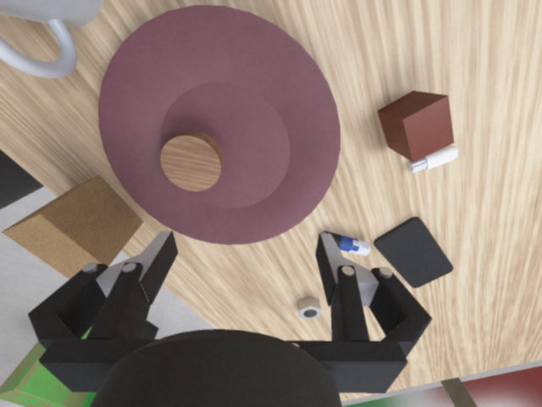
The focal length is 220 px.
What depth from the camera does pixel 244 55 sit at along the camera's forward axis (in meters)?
0.190

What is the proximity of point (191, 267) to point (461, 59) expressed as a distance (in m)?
0.413

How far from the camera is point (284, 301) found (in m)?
0.397

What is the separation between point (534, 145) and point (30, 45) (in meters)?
0.532

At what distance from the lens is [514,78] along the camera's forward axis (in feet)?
0.710

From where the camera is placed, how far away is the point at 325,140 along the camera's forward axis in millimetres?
229

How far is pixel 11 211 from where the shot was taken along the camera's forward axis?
1.350 m

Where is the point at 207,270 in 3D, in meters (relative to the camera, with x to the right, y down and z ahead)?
(-0.102, 0.109, 0.348)

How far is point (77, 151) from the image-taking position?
0.789 feet

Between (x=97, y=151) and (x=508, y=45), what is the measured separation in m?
0.427

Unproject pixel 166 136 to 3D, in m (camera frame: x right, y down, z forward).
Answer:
(-0.112, -0.072, 0.231)

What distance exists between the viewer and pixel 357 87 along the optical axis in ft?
0.710

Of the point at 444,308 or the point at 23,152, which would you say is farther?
the point at 444,308

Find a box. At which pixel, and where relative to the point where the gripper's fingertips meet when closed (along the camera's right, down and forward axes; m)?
(78,227), offset (-0.176, 0.003, 0.099)

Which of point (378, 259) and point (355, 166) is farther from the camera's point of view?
point (378, 259)

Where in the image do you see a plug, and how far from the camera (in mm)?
[434, 158], 245 mm

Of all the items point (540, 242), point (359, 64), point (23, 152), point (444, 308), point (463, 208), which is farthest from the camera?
point (444, 308)

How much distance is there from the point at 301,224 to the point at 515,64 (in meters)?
0.272

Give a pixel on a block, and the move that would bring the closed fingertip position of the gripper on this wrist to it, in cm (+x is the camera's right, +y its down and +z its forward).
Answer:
(417, 125), offset (14.2, -8.9, 7.7)

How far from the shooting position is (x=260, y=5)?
181 millimetres

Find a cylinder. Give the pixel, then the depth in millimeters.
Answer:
[192,160], 223 millimeters

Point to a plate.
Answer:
(231, 103)

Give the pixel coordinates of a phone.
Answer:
[413, 253]
